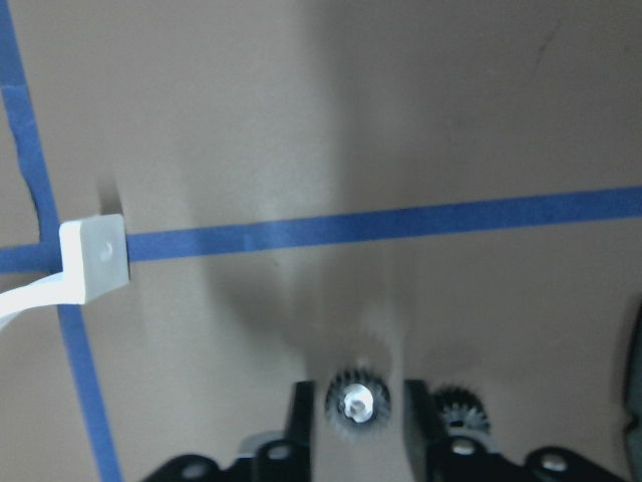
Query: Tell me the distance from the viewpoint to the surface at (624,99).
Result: ~14.3 cm
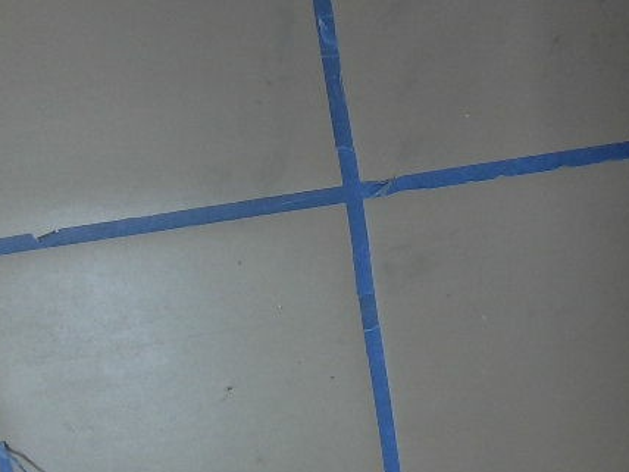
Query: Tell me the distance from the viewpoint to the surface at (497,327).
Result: ~41.3 cm
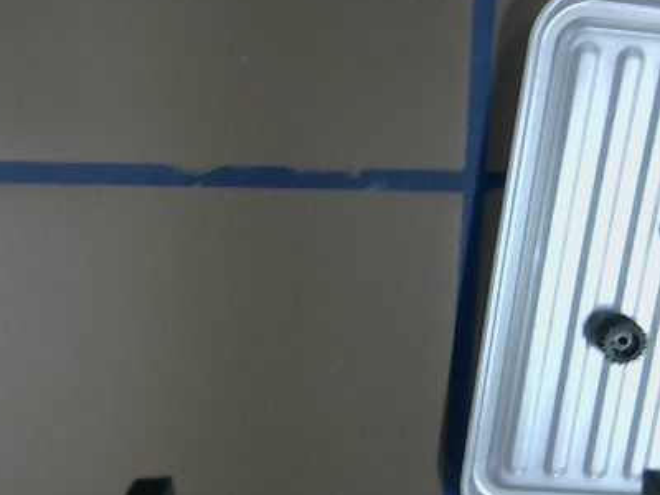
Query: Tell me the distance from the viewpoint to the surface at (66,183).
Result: ~33.9 cm
